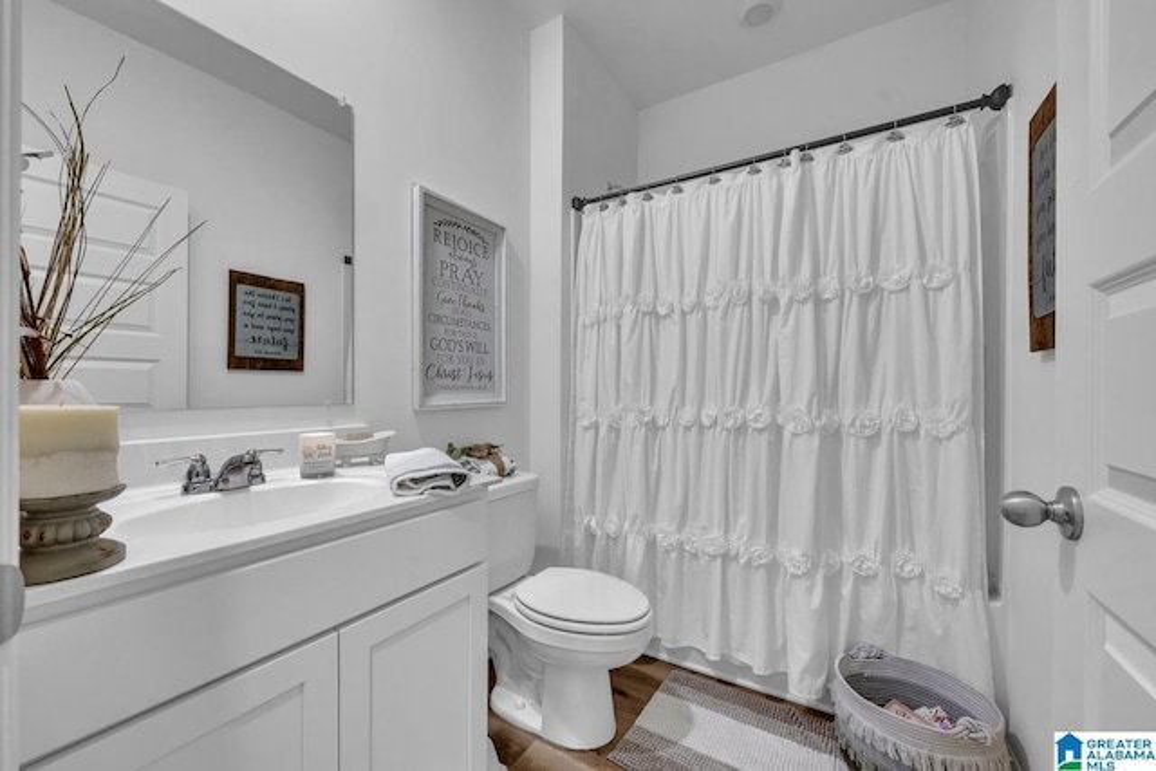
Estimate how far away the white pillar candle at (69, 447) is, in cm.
57.9
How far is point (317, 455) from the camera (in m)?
1.148
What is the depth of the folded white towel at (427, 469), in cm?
101.7
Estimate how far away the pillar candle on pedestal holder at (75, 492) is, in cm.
57.4
